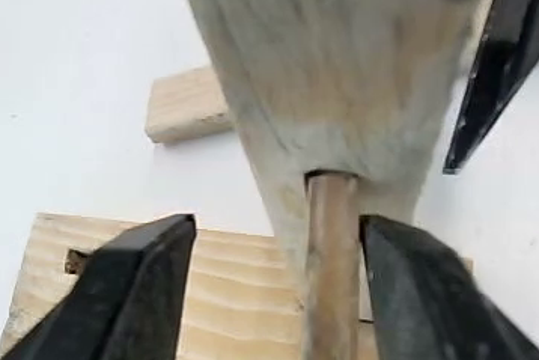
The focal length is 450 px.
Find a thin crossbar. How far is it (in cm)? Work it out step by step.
Location: (330, 359)
Edge pixels: (305, 340), (357, 342)
Size in pixels = sqrt((357 - 305)^2 + (342 - 340)^2) = 52 px
Actual size ≈ 1.1 cm
Depth = focal length * actual size / size in pixels = 450 * 1.1 / 52 = 9.5 cm
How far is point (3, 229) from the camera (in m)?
0.305
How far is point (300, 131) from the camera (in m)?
0.090
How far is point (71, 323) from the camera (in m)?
0.062
